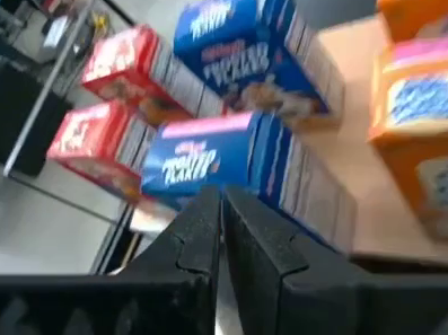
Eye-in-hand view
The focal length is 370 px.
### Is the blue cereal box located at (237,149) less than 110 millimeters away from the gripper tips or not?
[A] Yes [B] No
A

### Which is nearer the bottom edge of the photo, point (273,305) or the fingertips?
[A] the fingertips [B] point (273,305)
B

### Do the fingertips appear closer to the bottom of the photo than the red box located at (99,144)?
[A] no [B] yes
B

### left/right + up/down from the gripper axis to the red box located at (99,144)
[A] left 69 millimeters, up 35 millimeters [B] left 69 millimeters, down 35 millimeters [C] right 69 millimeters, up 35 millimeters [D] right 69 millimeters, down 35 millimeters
B

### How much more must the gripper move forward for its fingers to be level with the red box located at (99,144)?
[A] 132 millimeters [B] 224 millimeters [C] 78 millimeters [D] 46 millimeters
A

